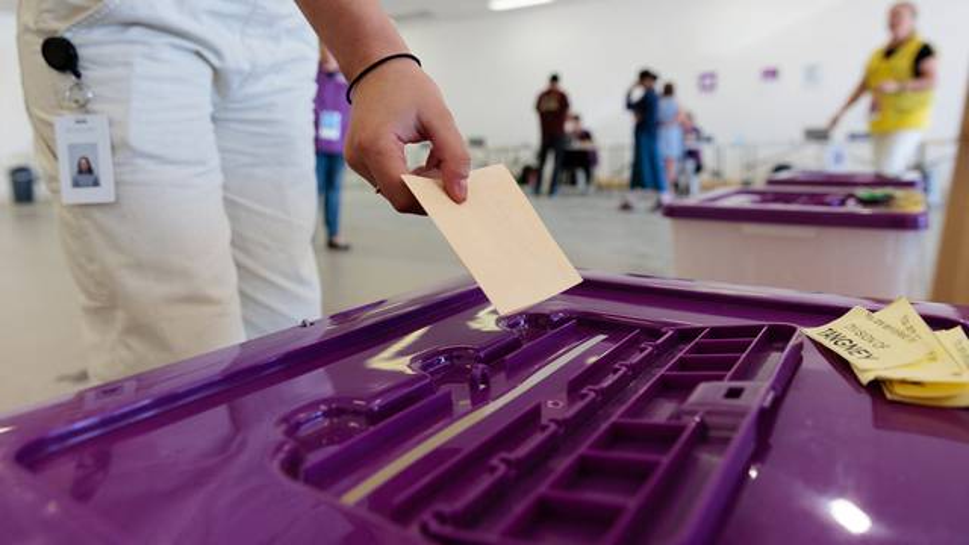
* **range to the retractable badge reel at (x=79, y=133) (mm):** 876
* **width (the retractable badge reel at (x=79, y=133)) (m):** 0.048
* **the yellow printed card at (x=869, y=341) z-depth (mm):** 711
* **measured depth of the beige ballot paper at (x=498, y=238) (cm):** 69.5
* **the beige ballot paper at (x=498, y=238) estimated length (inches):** 5.3
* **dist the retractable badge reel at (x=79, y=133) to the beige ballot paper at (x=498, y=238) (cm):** 41.8
